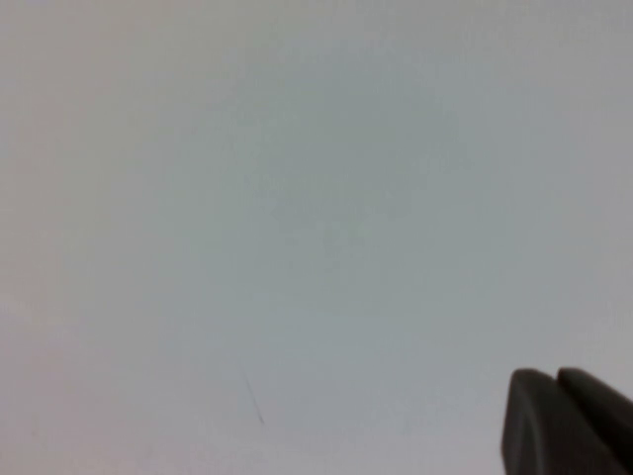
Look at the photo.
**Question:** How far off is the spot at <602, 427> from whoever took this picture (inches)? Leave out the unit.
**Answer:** 3.8

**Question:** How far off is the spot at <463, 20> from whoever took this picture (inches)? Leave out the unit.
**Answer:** 19.5

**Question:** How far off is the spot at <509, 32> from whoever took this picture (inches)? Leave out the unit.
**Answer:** 19.5

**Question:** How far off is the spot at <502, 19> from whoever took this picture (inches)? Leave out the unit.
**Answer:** 19.4

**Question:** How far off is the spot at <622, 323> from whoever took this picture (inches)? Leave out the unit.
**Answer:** 20.9

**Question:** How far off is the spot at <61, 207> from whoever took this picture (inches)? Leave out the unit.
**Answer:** 23.7

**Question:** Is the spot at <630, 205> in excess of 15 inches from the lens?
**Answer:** yes

